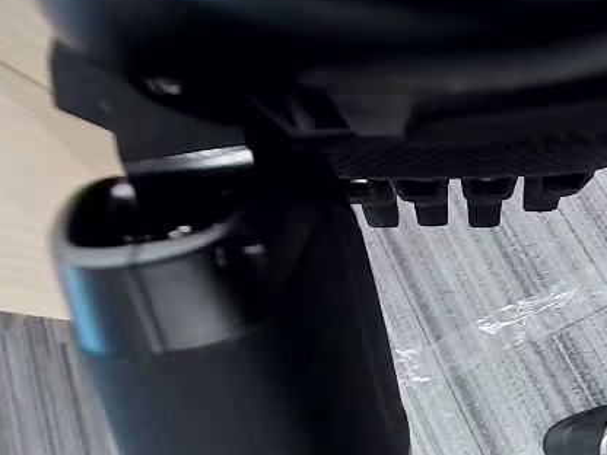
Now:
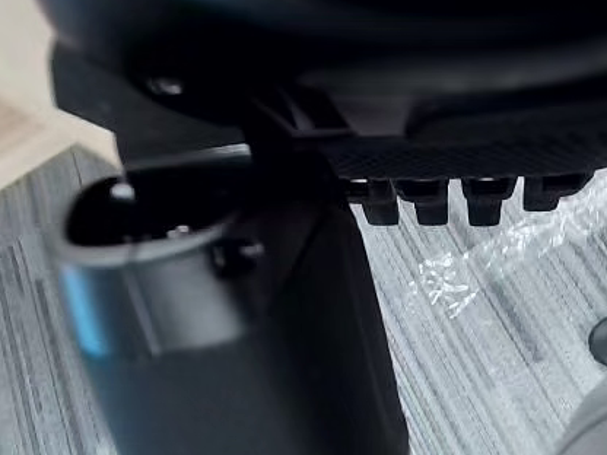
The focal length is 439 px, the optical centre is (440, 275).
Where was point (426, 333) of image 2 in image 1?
hidden
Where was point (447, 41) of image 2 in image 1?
on the gripper
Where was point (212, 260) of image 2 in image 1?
on the gripper
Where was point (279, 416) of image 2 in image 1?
on the gripper
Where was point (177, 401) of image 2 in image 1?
on the gripper
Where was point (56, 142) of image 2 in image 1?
hidden
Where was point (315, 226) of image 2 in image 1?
on the gripper
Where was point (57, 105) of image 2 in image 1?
on the gripper
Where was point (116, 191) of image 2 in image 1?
on the gripper
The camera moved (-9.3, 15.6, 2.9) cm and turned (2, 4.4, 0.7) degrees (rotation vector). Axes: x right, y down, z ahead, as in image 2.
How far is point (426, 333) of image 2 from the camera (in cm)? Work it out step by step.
Same point in image 1: hidden, so can't triangulate
Depth ~ 59.0 cm
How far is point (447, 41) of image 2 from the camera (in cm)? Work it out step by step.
Same point in image 1: it moves with the camera, so can't triangulate
Depth ~ 4.7 cm
